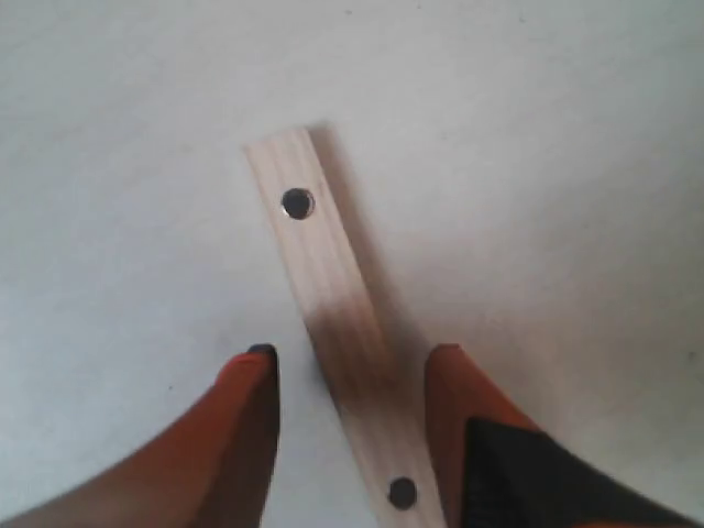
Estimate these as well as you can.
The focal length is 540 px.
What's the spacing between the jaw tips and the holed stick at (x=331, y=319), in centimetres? roughly 1.8 centimetres
